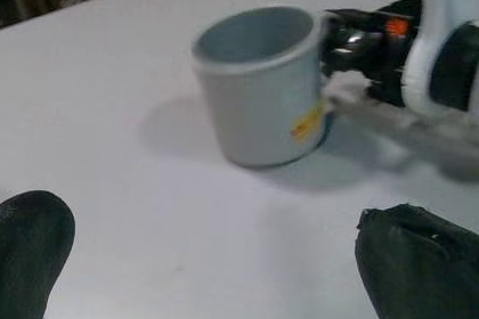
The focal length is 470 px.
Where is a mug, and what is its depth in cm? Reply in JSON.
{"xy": [262, 82], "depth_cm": 25.8}
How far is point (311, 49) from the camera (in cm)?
25.5
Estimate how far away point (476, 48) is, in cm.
22.7
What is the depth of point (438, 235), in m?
0.077
